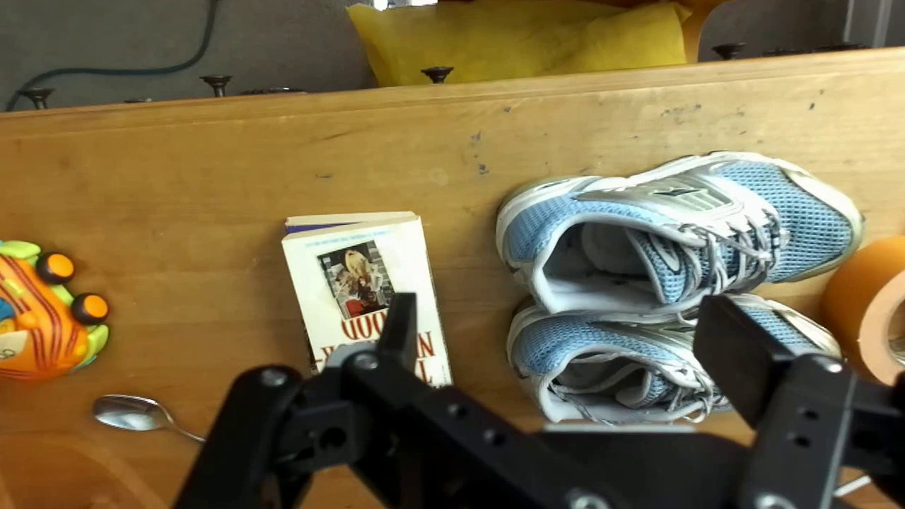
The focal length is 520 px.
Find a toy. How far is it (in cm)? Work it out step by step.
Pixel: (54, 333)
Endpoints: (54, 252), (54, 376)
Size in the image = 376 − 252 = 124 px
Real size ≈ 10.4 cm
Distance from the camera = focal length × real size ÷ size in the image = 520 × 10.4 ÷ 124 = 43.6 cm
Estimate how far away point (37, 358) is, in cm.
42.2
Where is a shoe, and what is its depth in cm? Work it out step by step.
Pixel: (620, 246)
Endpoints: (509, 267), (855, 208)
Size in the image = √((855 − 509)² + (267 − 208)²) = 351 px
Real size ≈ 25.2 cm
Distance from the camera = focal length × real size ÷ size in the image = 520 × 25.2 ÷ 351 = 37.3 cm
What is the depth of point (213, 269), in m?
0.454
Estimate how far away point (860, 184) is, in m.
0.416
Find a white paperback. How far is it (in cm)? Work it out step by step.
Pixel: (356, 253)
Endpoints: (302, 314), (433, 288)
Size in the image = √((433 − 302)² + (314 − 288)²) = 134 px
Real size ≈ 10.5 cm
Distance from the camera = focal length × real size ÷ size in the image = 520 × 10.5 ÷ 134 = 40.7 cm
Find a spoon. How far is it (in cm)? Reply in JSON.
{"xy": [127, 412], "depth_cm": 48.6}
